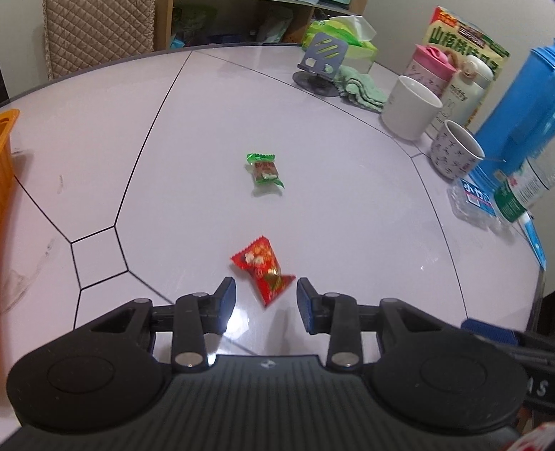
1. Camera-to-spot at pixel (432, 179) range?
357 mm
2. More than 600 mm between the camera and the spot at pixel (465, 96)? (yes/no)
no
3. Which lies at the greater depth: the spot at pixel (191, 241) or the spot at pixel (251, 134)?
the spot at pixel (251, 134)
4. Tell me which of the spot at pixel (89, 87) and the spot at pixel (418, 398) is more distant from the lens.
the spot at pixel (89, 87)
